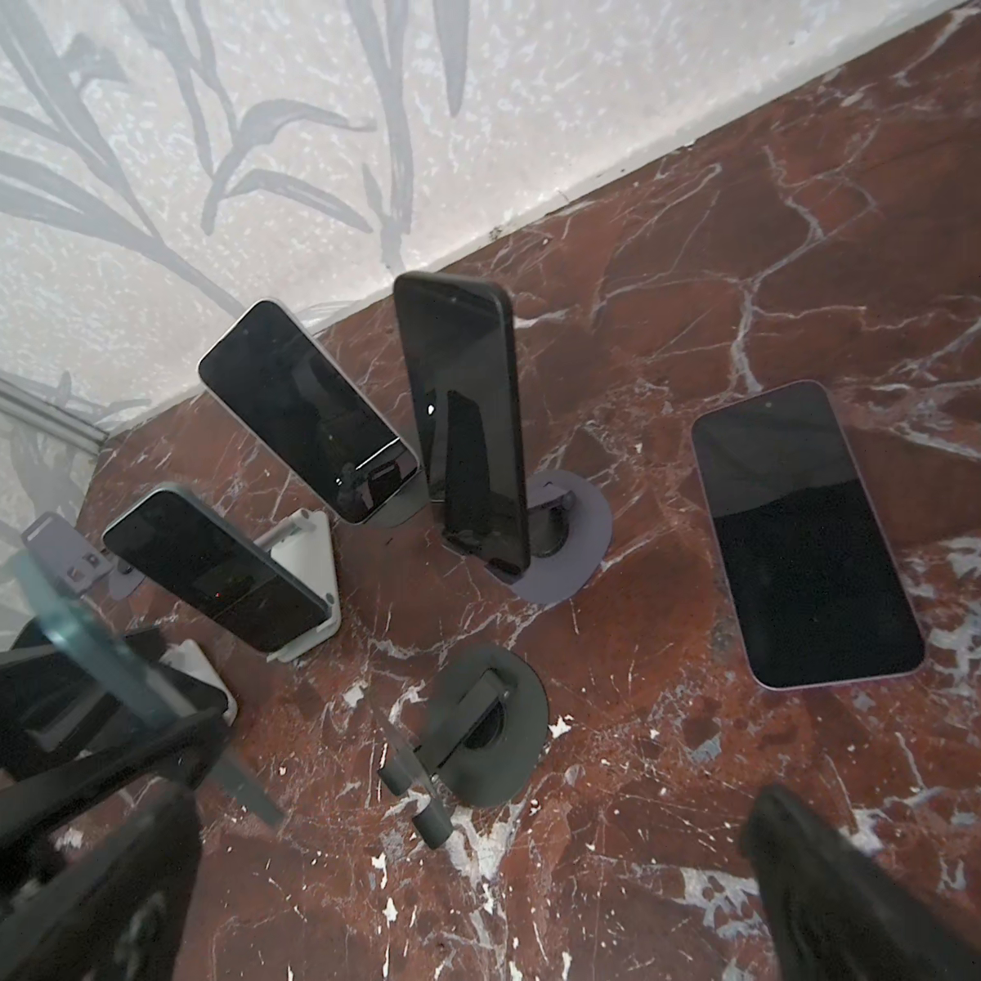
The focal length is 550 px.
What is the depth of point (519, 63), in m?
0.430
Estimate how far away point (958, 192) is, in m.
0.307
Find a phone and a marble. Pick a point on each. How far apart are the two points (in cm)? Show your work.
Phone: at (826, 618), depth: about 25.7 cm
Marble: at (968, 236), depth: about 29.6 cm
Offset in the image plane: about 21.0 cm
Depth offset = 29.6 - 25.7 = 3.9 cm
Distance = sqrt(offset in the image plane^2 + depth offset^2) = sqrt(21.0^2 + 3.9^2) = 21.4 cm
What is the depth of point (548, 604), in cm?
34.2
